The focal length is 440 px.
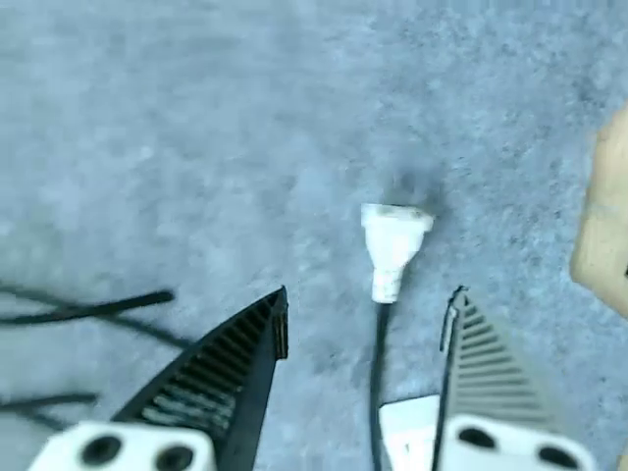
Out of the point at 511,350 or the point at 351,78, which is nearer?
the point at 511,350

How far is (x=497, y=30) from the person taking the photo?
0.497 ft

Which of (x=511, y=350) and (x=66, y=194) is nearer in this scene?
(x=511, y=350)

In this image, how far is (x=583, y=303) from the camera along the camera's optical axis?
0.610 ft

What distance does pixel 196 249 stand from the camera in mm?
198

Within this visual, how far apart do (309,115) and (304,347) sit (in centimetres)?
10.7

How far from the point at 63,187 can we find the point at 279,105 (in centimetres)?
10.2

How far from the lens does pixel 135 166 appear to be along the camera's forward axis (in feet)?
0.610

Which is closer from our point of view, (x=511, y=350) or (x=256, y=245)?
(x=511, y=350)

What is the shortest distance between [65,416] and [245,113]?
0.194 metres

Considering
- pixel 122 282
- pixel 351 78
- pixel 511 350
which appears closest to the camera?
pixel 511 350

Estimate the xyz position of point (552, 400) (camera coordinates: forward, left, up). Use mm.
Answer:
(85, -45, -31)

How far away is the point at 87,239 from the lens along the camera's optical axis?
201 millimetres

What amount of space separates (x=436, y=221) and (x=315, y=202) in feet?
0.163

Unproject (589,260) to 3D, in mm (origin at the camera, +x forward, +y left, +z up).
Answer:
(179, -109, -9)

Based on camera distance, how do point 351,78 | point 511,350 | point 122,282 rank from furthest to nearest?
point 122,282 > point 351,78 > point 511,350

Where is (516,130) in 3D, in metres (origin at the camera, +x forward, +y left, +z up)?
(0.163, -0.073, 0.040)

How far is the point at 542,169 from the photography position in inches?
6.59

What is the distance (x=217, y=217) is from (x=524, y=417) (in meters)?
0.142

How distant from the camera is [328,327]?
0.205 metres

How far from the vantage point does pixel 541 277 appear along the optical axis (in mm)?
184

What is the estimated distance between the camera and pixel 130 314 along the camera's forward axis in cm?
21.3

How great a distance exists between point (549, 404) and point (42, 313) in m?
0.224
